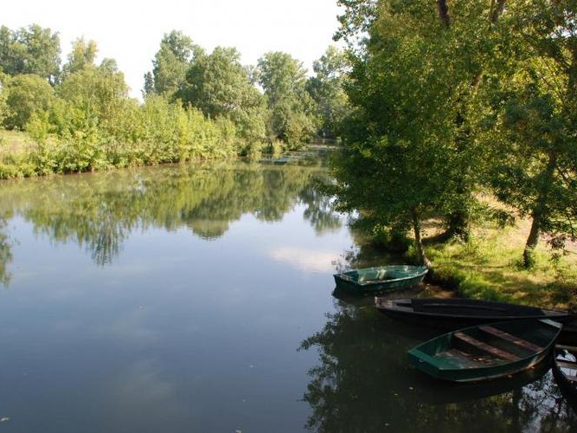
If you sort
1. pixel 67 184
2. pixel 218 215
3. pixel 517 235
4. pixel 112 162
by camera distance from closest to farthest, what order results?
pixel 517 235
pixel 218 215
pixel 67 184
pixel 112 162

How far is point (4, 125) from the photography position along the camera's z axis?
6075 cm

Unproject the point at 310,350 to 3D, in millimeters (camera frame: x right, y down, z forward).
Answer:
(552, 3411, 12156)

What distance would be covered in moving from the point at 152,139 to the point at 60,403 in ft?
153

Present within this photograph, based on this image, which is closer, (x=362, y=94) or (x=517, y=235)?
(x=362, y=94)

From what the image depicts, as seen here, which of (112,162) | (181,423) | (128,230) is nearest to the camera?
(181,423)

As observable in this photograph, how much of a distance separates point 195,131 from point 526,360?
5770 centimetres

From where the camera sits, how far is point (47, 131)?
132 feet

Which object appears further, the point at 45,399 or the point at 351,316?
the point at 351,316

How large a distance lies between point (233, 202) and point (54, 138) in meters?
17.5

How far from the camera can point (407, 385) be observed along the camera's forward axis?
34.0 feet

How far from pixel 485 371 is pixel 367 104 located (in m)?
9.86

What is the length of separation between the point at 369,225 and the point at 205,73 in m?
68.0

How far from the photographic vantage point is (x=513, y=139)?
1204cm

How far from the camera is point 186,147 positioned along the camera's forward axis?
6021 cm

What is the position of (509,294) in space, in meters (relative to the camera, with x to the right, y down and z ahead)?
(6.63, 2.32, 14.29)

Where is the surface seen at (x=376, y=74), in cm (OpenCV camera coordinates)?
(305, -488, 1643)

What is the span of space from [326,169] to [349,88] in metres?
42.1

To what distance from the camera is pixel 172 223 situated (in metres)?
26.2

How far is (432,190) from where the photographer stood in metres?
16.3

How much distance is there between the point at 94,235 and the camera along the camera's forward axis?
22.6 metres

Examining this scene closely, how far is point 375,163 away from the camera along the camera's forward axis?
55.8 ft

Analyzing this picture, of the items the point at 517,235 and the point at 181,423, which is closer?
the point at 181,423
